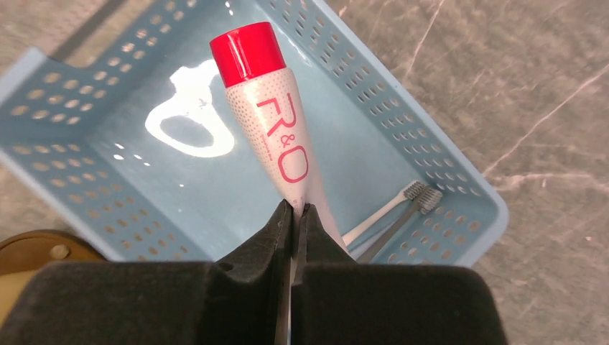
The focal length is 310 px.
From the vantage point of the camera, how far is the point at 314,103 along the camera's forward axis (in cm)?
27.9

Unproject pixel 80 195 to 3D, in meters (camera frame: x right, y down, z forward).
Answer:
(-0.156, 0.017, 0.209)

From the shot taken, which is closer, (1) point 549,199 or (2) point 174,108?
(2) point 174,108

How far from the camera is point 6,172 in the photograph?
0.263 meters

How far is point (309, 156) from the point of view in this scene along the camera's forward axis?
0.136m

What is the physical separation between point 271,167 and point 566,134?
1.059ft

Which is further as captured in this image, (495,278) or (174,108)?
(495,278)

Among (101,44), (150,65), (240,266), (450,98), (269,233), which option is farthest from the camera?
(450,98)

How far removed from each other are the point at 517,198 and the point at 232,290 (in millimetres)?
341

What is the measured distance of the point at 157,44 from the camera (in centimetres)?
24.7

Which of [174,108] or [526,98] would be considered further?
[526,98]

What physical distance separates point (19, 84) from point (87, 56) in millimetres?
42

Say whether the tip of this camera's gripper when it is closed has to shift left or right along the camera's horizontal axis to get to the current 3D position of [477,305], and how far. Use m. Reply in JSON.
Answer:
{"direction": "right", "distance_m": 0.022}

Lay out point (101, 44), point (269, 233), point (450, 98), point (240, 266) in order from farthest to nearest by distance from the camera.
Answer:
point (450, 98)
point (101, 44)
point (269, 233)
point (240, 266)

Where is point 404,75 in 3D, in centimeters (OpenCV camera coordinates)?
(8.7, -8.8, 28.7)

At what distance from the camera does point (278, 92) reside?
0.124 metres

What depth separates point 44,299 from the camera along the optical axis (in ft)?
0.102

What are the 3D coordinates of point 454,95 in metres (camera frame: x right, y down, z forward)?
(0.136, -0.071, 0.292)

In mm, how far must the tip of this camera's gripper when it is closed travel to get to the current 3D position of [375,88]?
118

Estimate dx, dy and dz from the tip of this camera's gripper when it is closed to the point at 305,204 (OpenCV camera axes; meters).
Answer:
(0.004, -0.004, -0.014)

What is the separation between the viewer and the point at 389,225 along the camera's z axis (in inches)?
11.35

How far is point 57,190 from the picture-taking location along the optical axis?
196mm

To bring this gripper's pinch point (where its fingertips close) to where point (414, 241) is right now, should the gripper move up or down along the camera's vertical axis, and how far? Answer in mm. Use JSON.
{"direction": "down", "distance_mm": 42}

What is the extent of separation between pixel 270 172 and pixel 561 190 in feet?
1.057

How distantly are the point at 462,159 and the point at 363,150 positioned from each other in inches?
3.68

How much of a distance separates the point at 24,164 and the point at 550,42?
43.8cm

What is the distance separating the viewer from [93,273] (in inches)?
1.29
